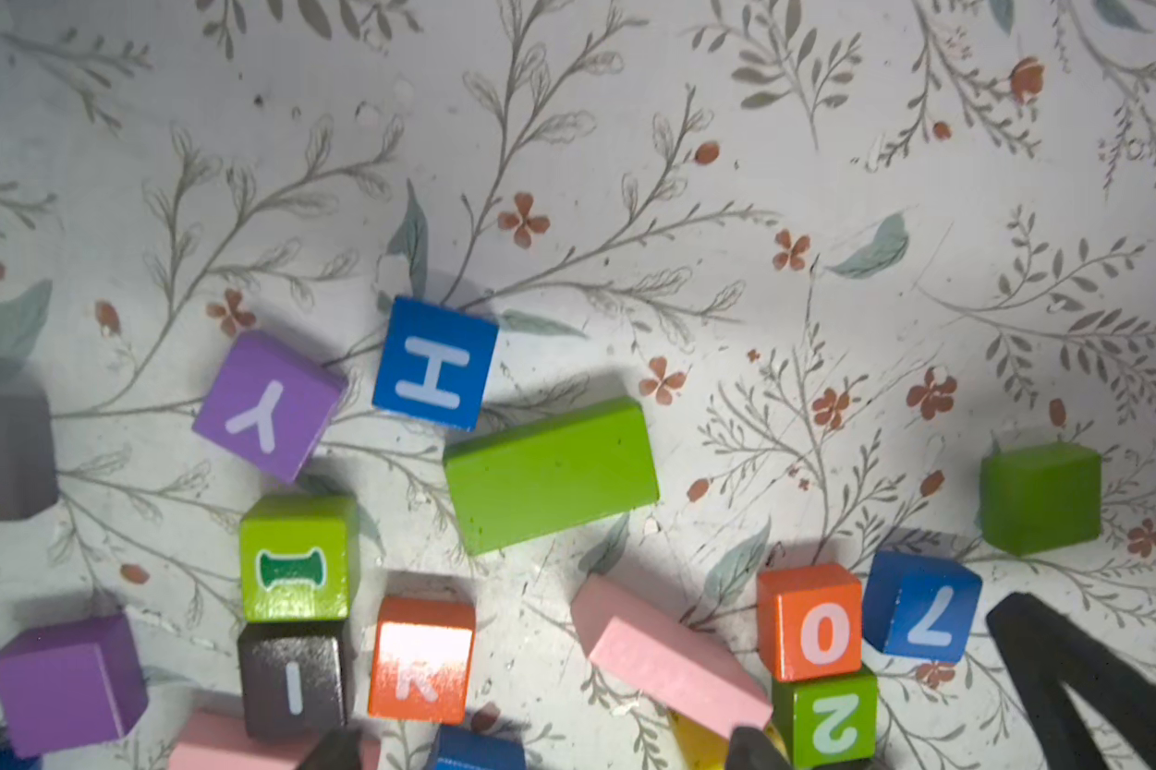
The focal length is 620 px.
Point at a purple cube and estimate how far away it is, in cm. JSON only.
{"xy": [276, 394], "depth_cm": 17.1}
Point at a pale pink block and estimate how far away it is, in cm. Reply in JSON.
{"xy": [639, 643], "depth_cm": 18.0}
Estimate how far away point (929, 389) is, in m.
0.21
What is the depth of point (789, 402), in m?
0.20
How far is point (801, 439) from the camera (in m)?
0.21
